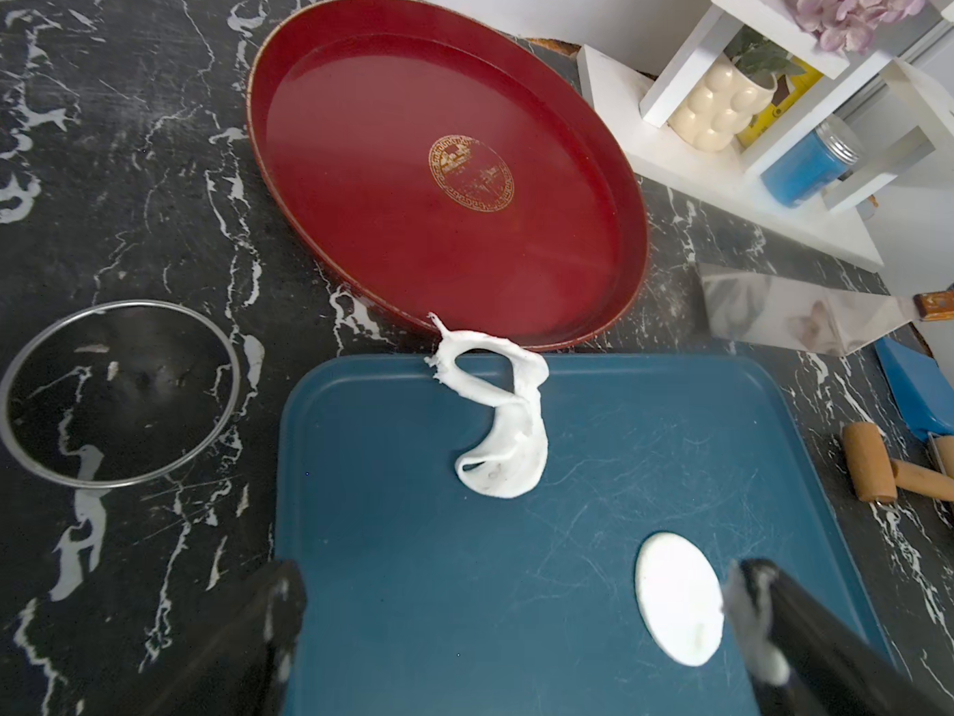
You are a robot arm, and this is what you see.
[request] whats the distance gripper tips -> the big red round plate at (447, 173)
[reply] My estimate: 30.1 centimetres.
[request] Find the offset of the blue tray at (474, 631) from the fingertip point, expressed in the gripper frame.
[reply] You'd move 2.3 centimetres to the left, 13.3 centimetres down and 7.1 centimetres forward.
[request] Per the end effector's camera, does it need to go up or down to point at the small round white dumpling wrapper?
[reply] Down from the camera's view.
